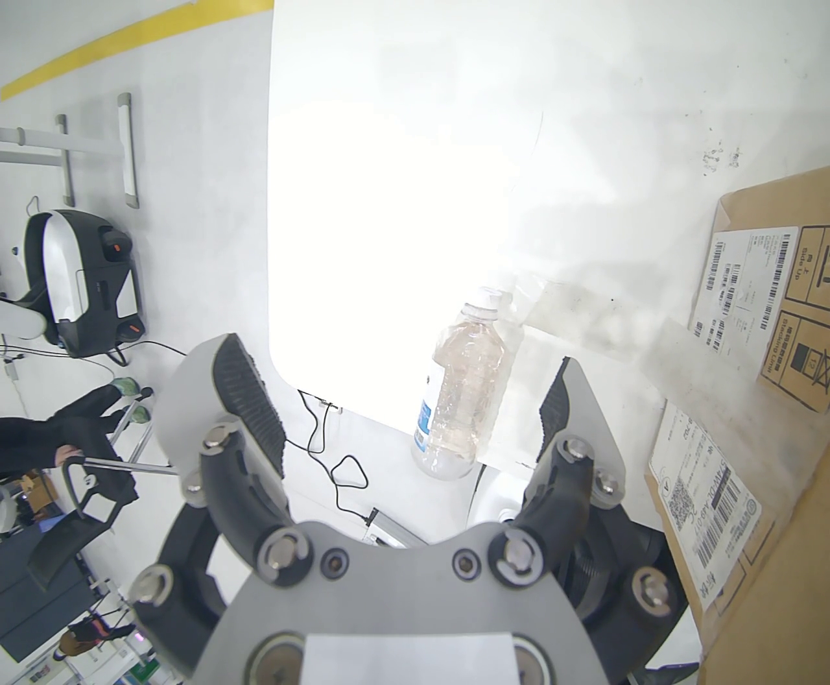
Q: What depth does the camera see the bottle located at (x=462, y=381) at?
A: I'd say 0.278 meters.
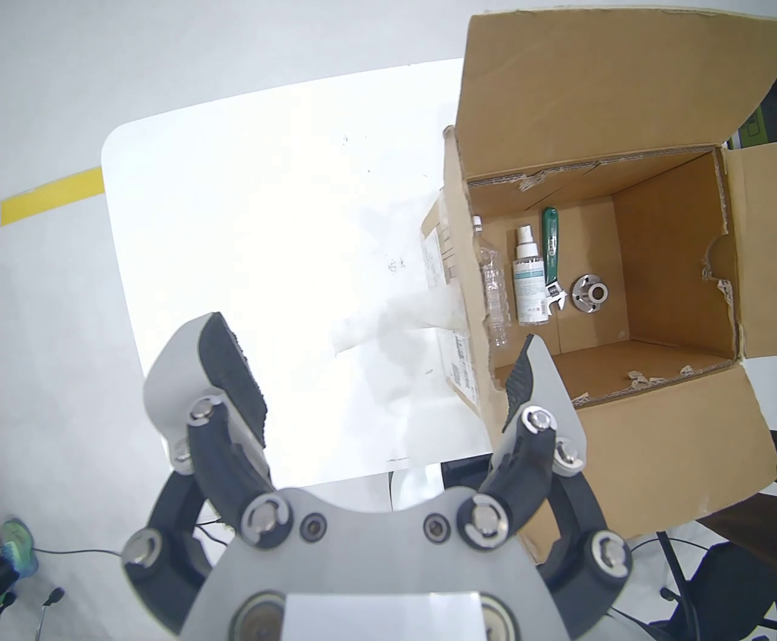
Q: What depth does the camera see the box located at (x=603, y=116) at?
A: I'd say 0.206 meters.
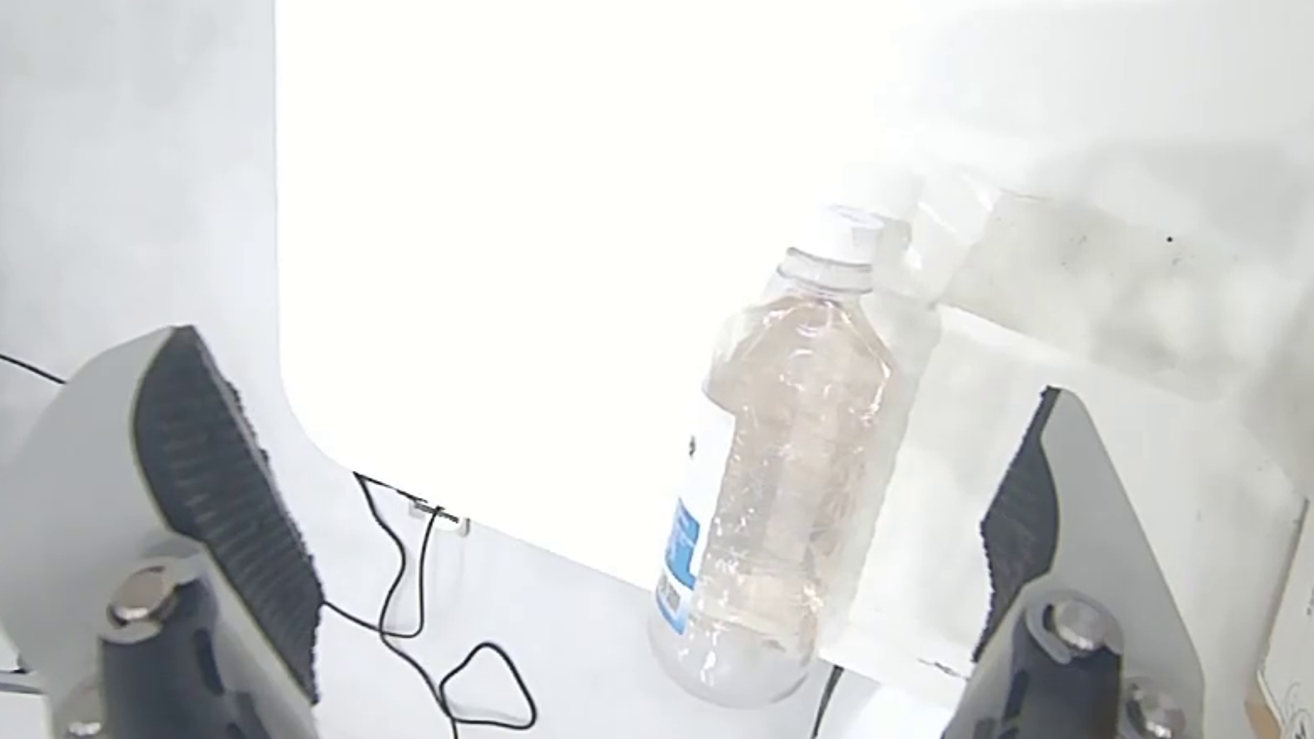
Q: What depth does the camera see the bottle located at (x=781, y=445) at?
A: I'd say 0.272 meters.
